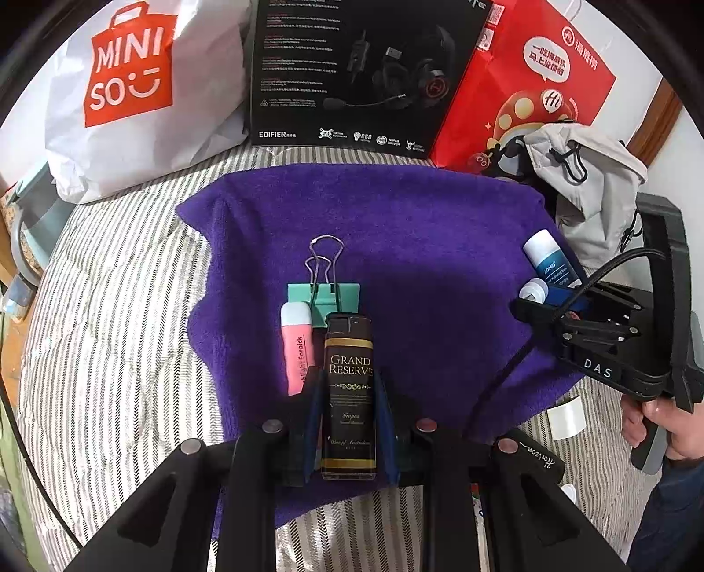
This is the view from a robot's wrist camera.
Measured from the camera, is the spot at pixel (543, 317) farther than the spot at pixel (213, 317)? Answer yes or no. Yes
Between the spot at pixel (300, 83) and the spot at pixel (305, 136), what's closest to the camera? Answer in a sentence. The spot at pixel (300, 83) is closest.
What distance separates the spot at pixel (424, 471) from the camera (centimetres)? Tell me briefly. Around 6.2 centimeters.
